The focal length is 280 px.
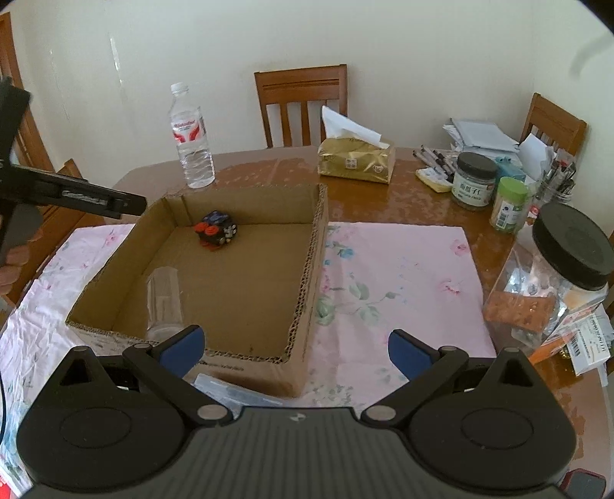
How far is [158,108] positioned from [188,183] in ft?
3.266

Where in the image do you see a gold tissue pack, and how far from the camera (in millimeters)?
[357, 159], 461 millimeters

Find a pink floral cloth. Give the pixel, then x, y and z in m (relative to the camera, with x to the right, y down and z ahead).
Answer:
(403, 276), at (0.125, 0.016, 0.319)

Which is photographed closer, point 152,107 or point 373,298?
point 373,298

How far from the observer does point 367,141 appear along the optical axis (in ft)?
1.417

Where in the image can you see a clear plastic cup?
[164, 303]

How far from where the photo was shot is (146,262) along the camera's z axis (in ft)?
1.198

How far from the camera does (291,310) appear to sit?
0.964 ft

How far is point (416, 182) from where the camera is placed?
47.1 cm

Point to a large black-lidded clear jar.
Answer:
(564, 269)

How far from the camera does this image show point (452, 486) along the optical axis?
0.104ft

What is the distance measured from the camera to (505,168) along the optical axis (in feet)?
1.149

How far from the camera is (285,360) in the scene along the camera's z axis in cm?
18.1

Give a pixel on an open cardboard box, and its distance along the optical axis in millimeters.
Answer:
(307,276), 235 millimeters

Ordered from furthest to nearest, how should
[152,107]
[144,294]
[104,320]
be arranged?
[152,107] > [144,294] > [104,320]

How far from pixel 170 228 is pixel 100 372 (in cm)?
39.3

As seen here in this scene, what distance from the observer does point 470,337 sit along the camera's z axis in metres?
0.247

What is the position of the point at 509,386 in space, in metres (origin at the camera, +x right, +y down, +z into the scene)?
(0.057, 0.033, 0.055)

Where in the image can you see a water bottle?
(191, 138)

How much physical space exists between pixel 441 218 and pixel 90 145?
1889mm

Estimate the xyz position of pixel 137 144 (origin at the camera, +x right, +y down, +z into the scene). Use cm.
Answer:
(-89.3, -66.4, 131.7)

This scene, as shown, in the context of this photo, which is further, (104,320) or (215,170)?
(215,170)

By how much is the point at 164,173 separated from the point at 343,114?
2.583 feet
